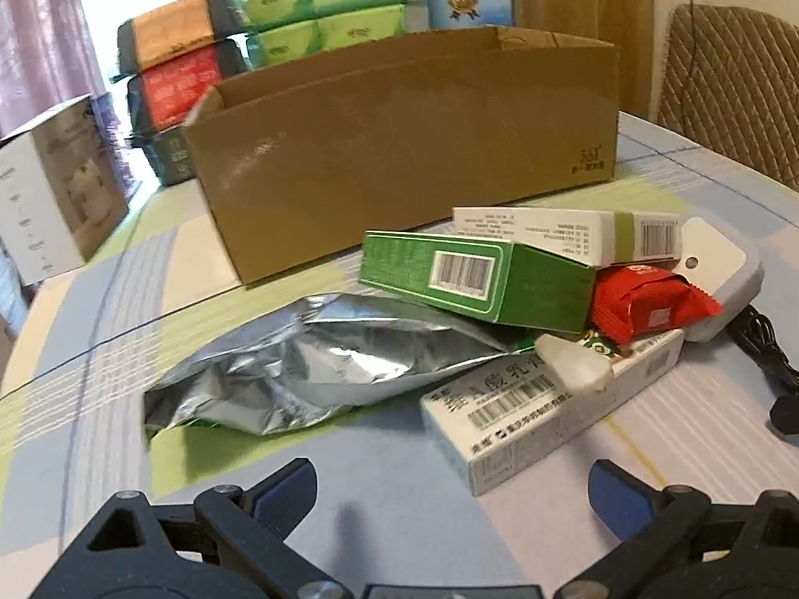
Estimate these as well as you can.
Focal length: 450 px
**The red sachet is the destination. Which way should the cardboard box seen at column 316, row 151 be pushed: left or right?**
Right

**The red sachet is fixed in place; which horizontal direction should the green carton seen at column 500, row 281 be shifted to reach it?**
Right

**Can you tell me if the green carton seen at column 500, row 281 is too wide for a gripper that opens to 6 centimetres?**
No

**What depth direction, closer to the camera or farther from it, takes the green carton seen at column 500, row 281 to the cardboard box seen at column 316, row 151?**
Farther

**Against the red sachet, is the cardboard box seen at column 316, row 151 nearer to or farther from the camera? Reply closer or farther.**
Farther

